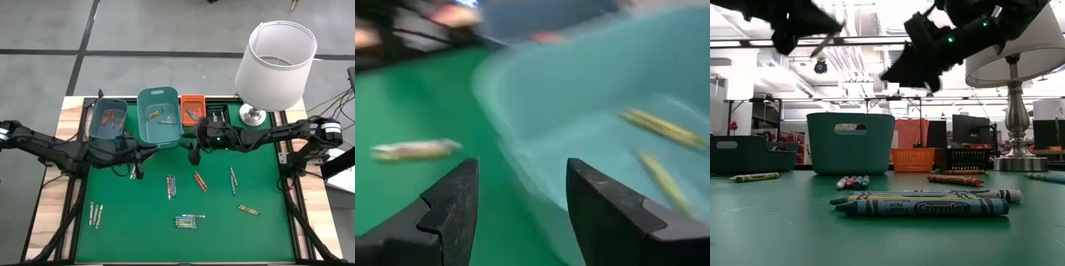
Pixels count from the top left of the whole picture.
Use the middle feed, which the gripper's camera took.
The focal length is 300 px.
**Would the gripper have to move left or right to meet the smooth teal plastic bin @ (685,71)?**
Right.

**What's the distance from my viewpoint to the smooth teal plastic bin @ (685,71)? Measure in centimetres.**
Maybe 34.9 centimeters.

